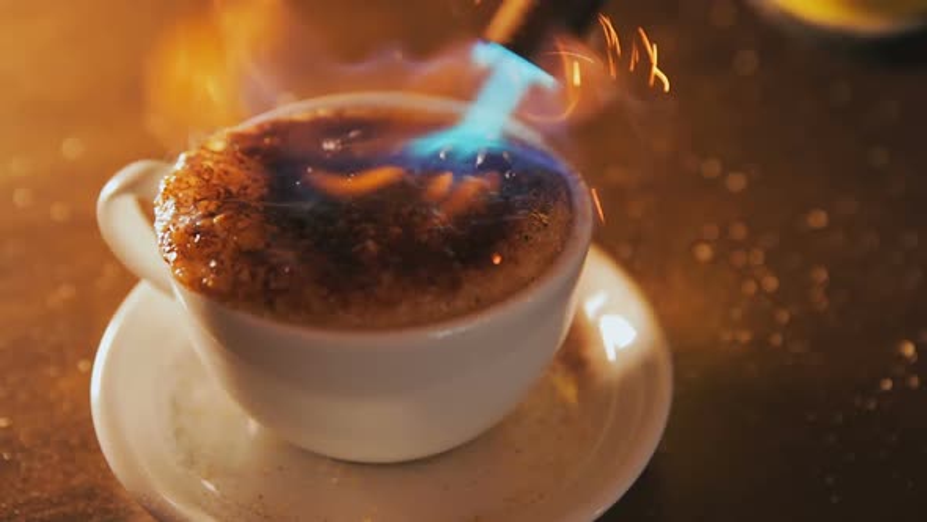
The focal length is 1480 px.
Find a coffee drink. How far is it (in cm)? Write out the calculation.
Pixel: (360, 219)
Opposite edges: (156, 219), (571, 219)
Apparent size = 571 - 156 = 415 px
Physical size ≈ 9.0 cm
Depth = focal length * physical size / apparent size = 1480 * 9.0 / 415 = 32.1 cm
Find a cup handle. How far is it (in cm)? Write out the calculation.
Pixel: (134, 220)
Opposite edges: (126, 167), (145, 280)
Apparent size = sqrt((145 - 126)^2 + (280 - 167)^2) = 115 px
Physical size ≈ 2.7 cm
Depth = focal length * physical size / apparent size = 1480 * 2.7 / 115 = 34.7 cm
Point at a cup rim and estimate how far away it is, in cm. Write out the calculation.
Pixel: (454, 321)
Opposite edges: (172, 277), (589, 227)
Apparent size = sqrt((589 - 172)^2 + (277 - 227)^2) = 420 px
Physical size ≈ 9.0 cm
Depth = focal length * physical size / apparent size = 1480 * 9.0 / 420 = 31.7 cm
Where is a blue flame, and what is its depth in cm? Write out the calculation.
Pixel: (487, 102)
Opposite edges: (431, 154), (527, 60)
Apparent size = sqrt((527 - 431)^2 + (154 - 60)^2) = 134 px
Physical size ≈ 3.3 cm
Depth = focal length * physical size / apparent size = 1480 * 3.3 / 134 = 36.4 cm
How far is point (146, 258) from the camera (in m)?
0.339
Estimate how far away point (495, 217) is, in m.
0.323
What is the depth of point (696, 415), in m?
0.362
